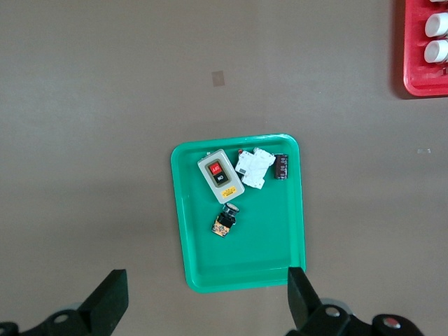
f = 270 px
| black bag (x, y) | black bag not visible |
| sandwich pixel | not found |
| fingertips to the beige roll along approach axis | can't see any beige roll |
